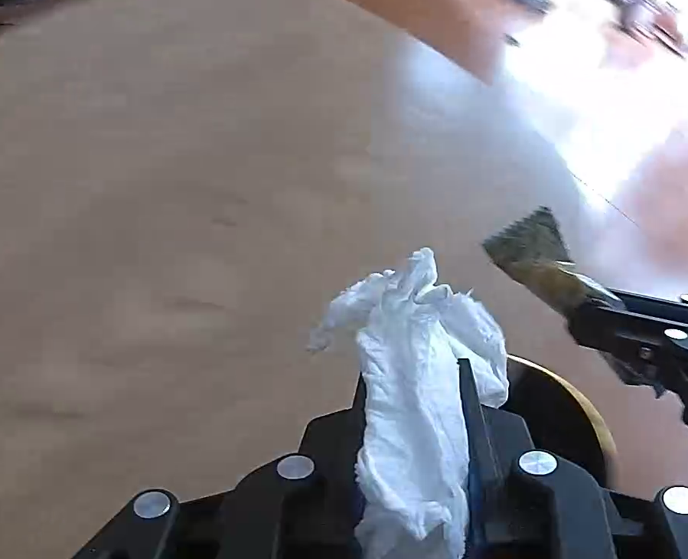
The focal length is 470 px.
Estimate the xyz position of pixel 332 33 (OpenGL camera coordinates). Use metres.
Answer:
(-0.017, 0.237, -0.414)

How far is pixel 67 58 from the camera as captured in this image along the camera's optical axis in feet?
1.087

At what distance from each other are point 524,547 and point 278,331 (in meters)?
0.184

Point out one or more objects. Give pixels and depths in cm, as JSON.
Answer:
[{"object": "crumpled white tissue", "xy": [409, 438], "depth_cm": 7.9}, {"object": "round beige rug", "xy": [141, 223], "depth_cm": 25.4}]

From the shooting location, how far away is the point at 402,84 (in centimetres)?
38.3

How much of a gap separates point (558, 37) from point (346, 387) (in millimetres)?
2076

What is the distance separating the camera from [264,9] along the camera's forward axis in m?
0.421

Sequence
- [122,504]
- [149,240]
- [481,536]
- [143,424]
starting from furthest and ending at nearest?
[149,240]
[143,424]
[122,504]
[481,536]

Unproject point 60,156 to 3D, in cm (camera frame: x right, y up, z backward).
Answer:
(-19.6, 7.9, -27.1)

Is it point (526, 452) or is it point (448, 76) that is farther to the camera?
point (448, 76)

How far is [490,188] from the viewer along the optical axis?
32.4 cm

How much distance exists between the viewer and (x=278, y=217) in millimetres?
274

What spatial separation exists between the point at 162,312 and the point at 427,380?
17.7cm

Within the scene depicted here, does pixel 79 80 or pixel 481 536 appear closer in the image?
pixel 481 536

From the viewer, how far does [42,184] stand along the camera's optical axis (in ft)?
0.840

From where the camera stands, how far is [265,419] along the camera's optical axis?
208 millimetres

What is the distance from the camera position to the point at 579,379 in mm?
247

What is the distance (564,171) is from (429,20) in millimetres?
1398
